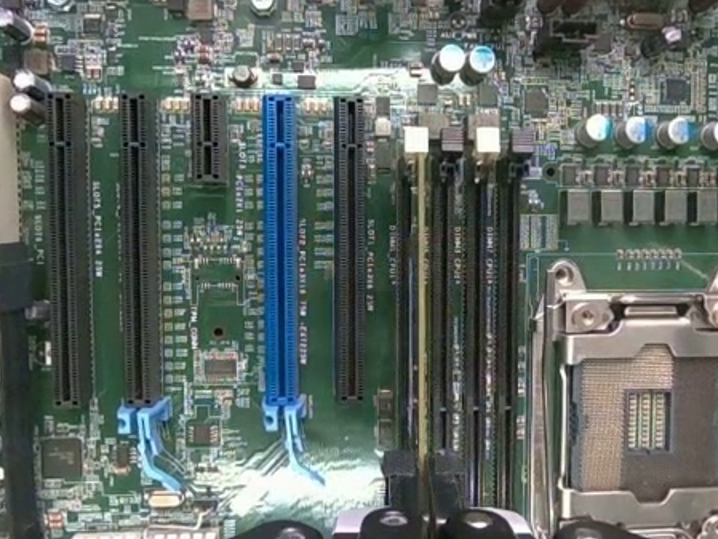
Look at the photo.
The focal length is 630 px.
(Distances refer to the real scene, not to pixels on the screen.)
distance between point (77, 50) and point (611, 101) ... 163 mm.
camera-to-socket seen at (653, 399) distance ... 197 mm.
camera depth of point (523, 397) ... 196 mm.
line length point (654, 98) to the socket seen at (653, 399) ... 96 mm.
